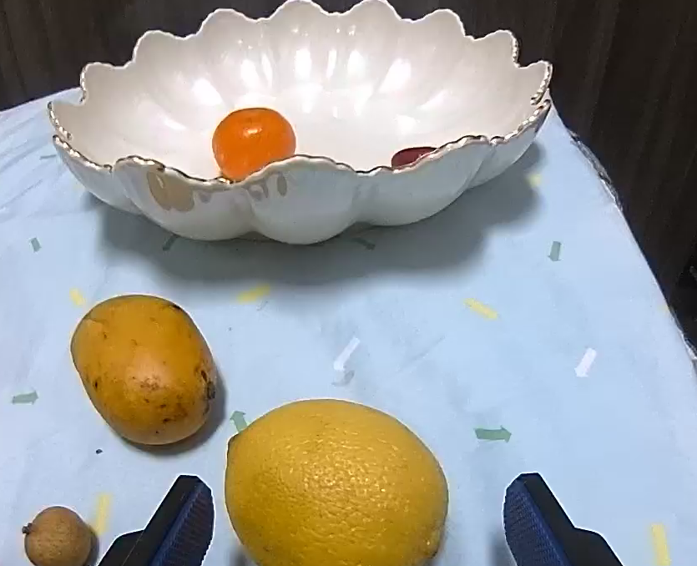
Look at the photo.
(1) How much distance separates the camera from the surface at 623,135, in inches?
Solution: 24.1
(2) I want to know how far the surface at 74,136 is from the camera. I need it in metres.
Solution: 0.246
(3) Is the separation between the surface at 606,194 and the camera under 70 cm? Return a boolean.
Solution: true
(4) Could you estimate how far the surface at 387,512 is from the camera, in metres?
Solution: 0.107
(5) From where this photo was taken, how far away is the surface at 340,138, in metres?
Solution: 0.324
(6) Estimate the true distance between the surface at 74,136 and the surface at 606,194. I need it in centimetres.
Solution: 29.7
